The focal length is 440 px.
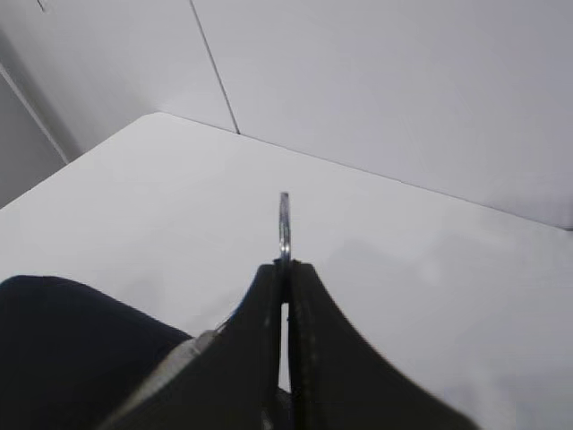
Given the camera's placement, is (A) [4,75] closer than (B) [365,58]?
No

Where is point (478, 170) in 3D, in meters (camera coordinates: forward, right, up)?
(0.392, 0.168, 0.025)

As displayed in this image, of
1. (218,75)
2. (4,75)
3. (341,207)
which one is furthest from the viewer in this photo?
(4,75)

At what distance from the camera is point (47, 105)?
44.93 inches

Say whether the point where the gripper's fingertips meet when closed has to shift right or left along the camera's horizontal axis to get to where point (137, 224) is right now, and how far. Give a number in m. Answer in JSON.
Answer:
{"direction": "left", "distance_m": 0.173}

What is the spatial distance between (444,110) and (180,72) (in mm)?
397

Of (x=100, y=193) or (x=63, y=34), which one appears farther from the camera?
(x=63, y=34)

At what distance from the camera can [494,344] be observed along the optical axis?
0.310 m

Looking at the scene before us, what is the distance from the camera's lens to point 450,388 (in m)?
0.295

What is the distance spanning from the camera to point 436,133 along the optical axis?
0.396 m

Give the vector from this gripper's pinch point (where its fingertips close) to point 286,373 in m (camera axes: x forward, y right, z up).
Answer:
(0.200, -0.001, -0.101)

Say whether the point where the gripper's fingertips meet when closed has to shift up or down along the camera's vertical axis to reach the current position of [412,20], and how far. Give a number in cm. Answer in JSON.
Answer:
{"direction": "up", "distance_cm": 16.6}

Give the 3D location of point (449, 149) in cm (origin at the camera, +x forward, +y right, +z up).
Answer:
(39.7, 14.5, 4.5)

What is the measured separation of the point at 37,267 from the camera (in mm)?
490

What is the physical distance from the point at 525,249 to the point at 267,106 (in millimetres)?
323

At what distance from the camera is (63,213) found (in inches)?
22.08

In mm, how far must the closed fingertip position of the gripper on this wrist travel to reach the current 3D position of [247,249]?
320

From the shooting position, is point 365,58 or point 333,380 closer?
point 333,380

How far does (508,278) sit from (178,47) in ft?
1.598

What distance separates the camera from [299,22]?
428 millimetres

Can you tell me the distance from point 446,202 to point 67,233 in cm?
42.8

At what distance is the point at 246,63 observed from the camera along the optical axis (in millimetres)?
517

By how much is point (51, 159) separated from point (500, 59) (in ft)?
4.111

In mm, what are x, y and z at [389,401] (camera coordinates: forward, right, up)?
(61, 14, -28)

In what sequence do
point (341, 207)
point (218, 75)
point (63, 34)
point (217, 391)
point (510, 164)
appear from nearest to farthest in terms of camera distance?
point (217, 391)
point (510, 164)
point (341, 207)
point (218, 75)
point (63, 34)

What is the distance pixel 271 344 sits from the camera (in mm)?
79

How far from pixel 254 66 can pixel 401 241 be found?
10.39 inches
